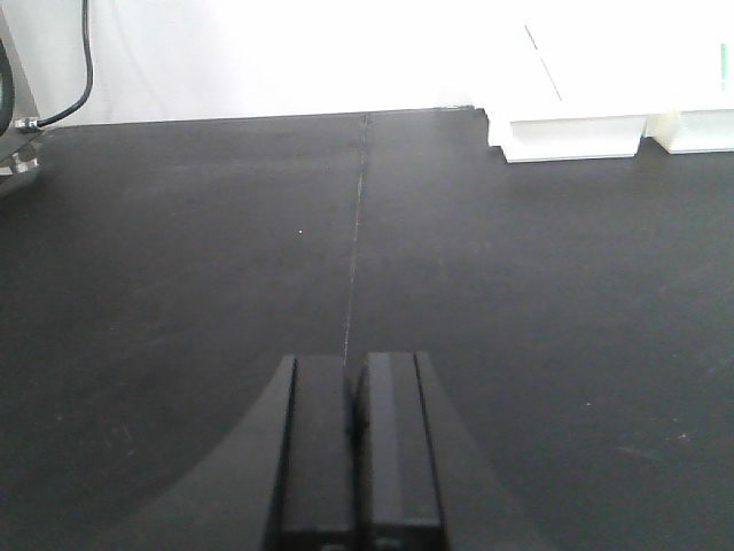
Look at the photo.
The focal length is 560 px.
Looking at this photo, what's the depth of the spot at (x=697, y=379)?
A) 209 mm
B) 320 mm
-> B
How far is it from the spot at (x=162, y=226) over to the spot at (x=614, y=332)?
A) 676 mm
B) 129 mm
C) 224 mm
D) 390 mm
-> D
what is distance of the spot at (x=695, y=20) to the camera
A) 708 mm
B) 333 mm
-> A
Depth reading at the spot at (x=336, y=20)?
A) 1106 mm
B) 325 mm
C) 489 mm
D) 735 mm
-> D
